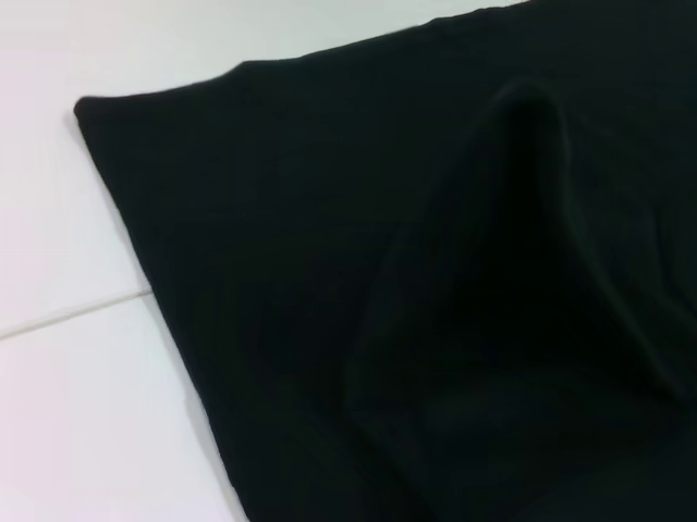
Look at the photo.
Depth reading at the point at (563, 483), in mm? Tell me briefly.
Answer: Approximately 228 mm.
How much distance separates the camera from the point at (331, 178), in mm? Tell me briefly.
Answer: Maybe 342 mm.
Camera-wise, the point at (317, 30) or the point at (232, 275), which is closer? Tell me briefly.
Answer: The point at (232, 275), by the look of it.
Who's closer to the camera, the point at (215, 483) or the point at (62, 328)? Answer in a sentence.
Answer: The point at (215, 483) is closer to the camera.
The point at (185, 66) — depth, in mm? Tell me briefly.
Answer: Approximately 426 mm.
